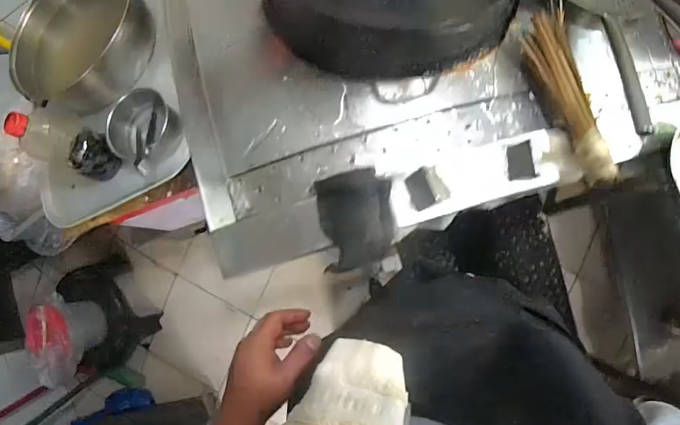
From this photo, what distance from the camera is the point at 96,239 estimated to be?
132.1 centimetres

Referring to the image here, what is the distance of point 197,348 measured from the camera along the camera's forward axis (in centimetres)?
128.6

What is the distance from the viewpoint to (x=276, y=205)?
2.191ft

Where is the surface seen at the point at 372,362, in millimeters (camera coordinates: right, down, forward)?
(17, 81, 226)

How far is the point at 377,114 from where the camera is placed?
26.33 inches

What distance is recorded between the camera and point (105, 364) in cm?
125.8

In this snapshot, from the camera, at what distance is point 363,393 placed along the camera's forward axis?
0.710ft

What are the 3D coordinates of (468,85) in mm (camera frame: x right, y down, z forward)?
(201, -207, 659)

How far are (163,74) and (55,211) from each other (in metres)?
0.334

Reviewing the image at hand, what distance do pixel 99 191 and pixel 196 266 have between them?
2.085 ft

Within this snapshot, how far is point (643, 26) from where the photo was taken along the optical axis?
63.7 cm

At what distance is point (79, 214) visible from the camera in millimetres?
725

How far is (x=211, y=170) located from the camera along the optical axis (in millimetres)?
667

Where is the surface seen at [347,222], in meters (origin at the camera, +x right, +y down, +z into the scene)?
(0.010, 0.013, 0.599)
